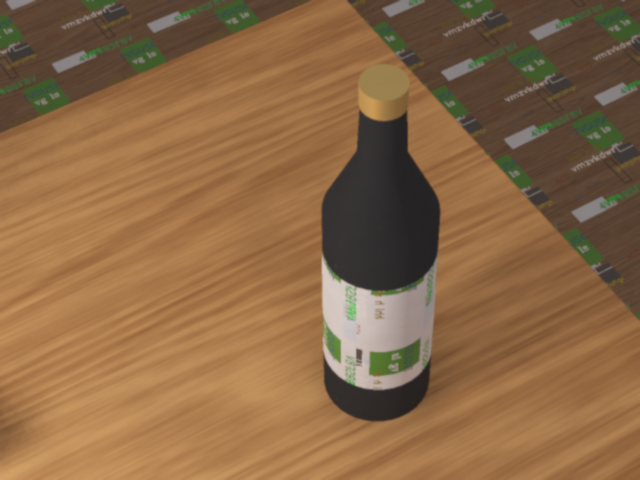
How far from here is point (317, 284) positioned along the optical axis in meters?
1.313

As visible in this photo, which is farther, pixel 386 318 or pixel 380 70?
pixel 386 318

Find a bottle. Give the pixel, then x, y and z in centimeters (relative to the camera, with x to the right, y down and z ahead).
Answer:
(379, 262), at (3.7, 1.4, 109.6)

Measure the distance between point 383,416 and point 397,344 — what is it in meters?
0.084

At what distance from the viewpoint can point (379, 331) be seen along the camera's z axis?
3.780ft

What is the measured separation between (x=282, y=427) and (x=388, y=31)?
1.578 meters

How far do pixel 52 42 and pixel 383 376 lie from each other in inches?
65.07

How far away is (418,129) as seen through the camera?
1413mm

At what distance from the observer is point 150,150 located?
4.599ft

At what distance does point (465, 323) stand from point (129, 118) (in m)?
0.336

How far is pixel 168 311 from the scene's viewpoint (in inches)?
51.12

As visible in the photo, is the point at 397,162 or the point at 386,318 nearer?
the point at 397,162

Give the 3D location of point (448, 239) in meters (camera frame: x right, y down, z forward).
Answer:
(0.098, 0.000, 1.340)

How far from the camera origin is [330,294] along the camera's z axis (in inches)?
45.33

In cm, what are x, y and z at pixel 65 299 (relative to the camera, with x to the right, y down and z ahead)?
(-19.0, 4.4, 130.7)

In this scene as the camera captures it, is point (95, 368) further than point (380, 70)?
Yes

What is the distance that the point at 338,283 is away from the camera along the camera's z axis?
1.131m

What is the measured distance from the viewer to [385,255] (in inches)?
42.95
